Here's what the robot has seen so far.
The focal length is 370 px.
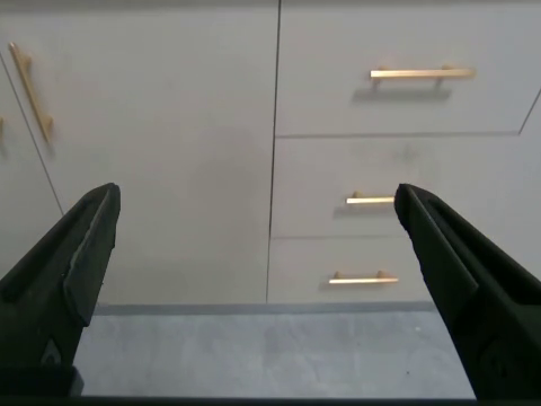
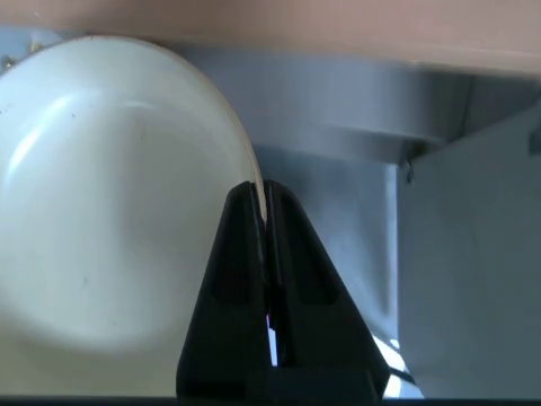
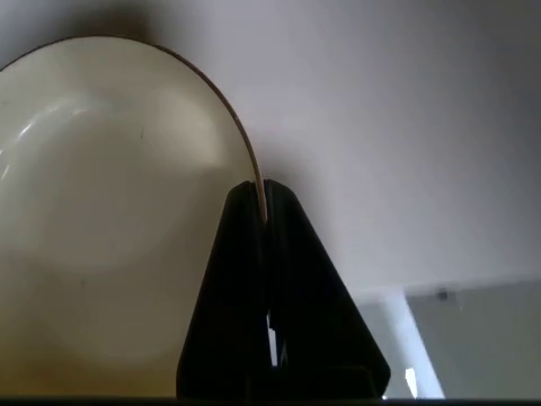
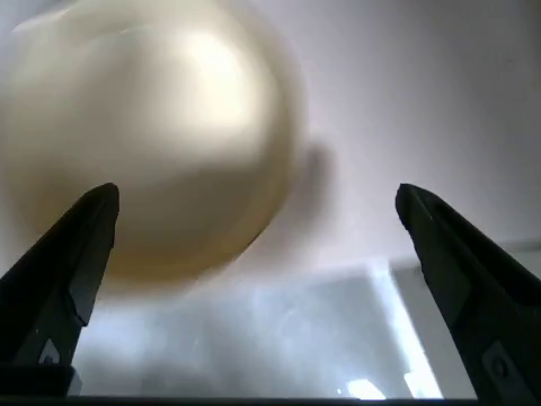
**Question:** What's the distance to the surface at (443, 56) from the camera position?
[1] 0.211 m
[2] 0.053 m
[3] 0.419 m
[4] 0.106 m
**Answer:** [1] 0.211 m

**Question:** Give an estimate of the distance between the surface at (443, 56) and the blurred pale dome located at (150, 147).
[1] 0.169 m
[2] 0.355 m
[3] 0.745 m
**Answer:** [1] 0.169 m

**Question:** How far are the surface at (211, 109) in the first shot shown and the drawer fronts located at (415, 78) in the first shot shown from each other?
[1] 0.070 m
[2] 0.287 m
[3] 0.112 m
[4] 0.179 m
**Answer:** [2] 0.287 m

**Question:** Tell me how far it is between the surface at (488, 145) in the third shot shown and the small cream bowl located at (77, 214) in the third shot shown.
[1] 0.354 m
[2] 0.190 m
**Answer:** [2] 0.190 m

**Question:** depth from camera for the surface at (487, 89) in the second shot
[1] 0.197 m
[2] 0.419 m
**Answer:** [2] 0.419 m

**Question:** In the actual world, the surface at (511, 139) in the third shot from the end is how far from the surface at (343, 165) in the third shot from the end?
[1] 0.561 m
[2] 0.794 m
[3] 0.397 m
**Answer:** [1] 0.561 m

